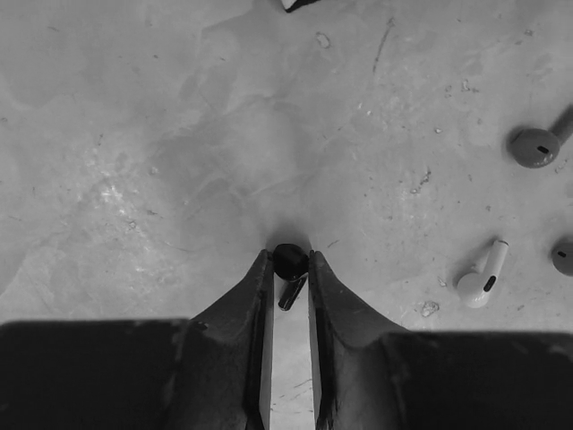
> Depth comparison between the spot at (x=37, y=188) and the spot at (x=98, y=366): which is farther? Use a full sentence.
Between the spot at (x=37, y=188) and the spot at (x=98, y=366), the object deeper in the scene is the spot at (x=37, y=188).
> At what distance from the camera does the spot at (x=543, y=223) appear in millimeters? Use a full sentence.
The camera sees the spot at (x=543, y=223) at a depth of 158 mm.
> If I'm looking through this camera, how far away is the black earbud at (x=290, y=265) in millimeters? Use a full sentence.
Looking through the camera, the black earbud at (x=290, y=265) is about 148 mm away.
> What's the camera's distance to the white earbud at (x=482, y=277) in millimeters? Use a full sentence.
The z-distance from the camera to the white earbud at (x=482, y=277) is 153 mm.
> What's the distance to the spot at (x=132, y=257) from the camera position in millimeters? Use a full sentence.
The estimated depth of the spot at (x=132, y=257) from the camera is 147 mm.
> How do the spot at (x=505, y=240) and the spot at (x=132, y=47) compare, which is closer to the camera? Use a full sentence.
Measured from the camera, the closer of the spot at (x=505, y=240) and the spot at (x=132, y=47) is the spot at (x=132, y=47).
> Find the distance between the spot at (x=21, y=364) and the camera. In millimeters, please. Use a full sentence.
Measured from the camera, the spot at (x=21, y=364) is 32 mm away.
